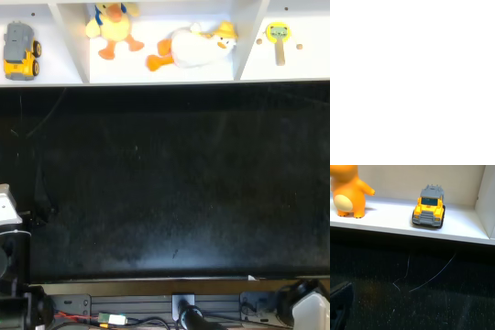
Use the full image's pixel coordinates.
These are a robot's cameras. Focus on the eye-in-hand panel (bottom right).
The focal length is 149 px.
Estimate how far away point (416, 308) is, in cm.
25.6
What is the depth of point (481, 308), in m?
0.261
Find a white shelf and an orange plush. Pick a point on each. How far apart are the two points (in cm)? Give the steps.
White shelf: pixel (465, 233), depth ≈ 29.9 cm
Orange plush: pixel (348, 189), depth ≈ 29.9 cm
Gap across the image ≈ 25.3 cm
Depth gap = 29.9 - 29.9 = 0.0 cm
Straight-line distance = √(gap across the image² + depth gap²) = √(25.3² + 0.0²) = 25.3 cm
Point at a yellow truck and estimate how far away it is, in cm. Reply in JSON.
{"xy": [430, 206], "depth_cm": 28.4}
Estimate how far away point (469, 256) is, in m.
0.386
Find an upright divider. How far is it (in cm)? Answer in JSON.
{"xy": [493, 201], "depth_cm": 29.1}
